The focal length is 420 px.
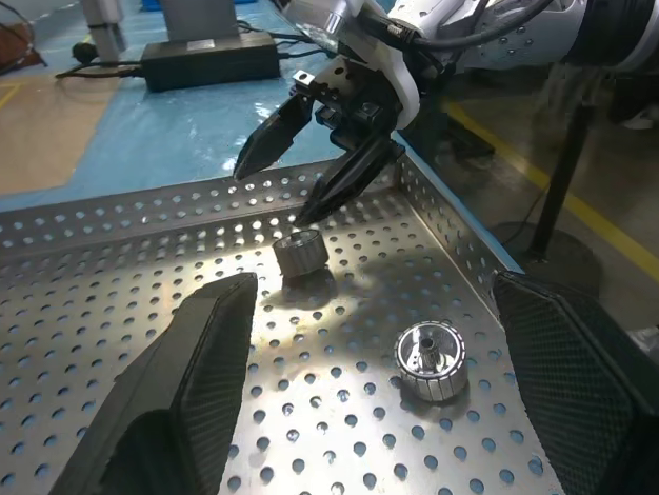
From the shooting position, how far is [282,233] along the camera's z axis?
32.4 cm

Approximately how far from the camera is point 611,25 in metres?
0.275

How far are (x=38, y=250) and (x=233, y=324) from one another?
0.330 meters

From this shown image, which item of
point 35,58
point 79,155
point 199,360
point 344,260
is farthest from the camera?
point 35,58

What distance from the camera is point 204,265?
303mm

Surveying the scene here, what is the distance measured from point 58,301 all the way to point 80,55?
62.3 centimetres

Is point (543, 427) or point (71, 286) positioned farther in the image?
point (71, 286)

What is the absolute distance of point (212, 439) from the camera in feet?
0.230

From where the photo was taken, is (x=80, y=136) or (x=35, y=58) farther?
(x=35, y=58)

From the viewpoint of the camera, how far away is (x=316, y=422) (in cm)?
20.4

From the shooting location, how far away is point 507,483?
0.175 meters

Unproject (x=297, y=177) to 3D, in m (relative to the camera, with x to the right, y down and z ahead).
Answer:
(-0.028, -0.061, 0.360)

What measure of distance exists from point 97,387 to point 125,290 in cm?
7.8

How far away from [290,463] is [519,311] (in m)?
0.145

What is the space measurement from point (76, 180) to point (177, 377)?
0.444 m

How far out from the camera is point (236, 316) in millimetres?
85

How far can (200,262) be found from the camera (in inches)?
12.04

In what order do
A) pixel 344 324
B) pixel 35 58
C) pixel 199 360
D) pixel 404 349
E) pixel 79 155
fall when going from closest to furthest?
pixel 199 360 < pixel 404 349 < pixel 344 324 < pixel 79 155 < pixel 35 58

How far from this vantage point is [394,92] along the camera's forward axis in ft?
0.845

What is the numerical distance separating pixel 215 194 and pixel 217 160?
0.105 m

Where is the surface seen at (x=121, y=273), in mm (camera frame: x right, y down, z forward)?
(-154, 19, 302)

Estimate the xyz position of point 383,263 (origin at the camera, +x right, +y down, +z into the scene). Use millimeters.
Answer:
(38, 12, 290)

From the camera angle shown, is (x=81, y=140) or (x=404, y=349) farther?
(x=81, y=140)
